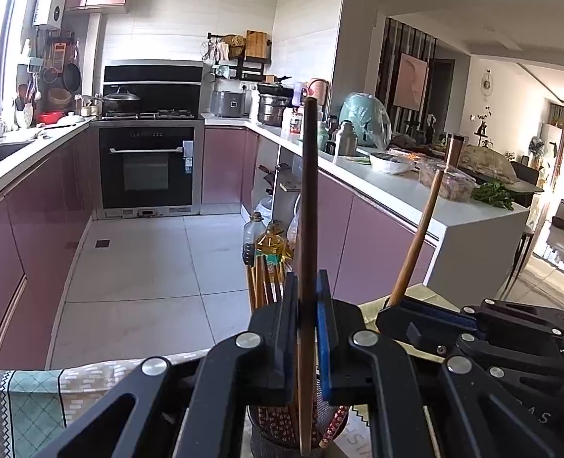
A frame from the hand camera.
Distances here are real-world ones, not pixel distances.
distance point <222, 135> to point <251, 12> ... 1.3 m
camera depth of point <502, 62> ... 3.6 m
distance point <221, 289> to point <221, 362> ... 1.7 m
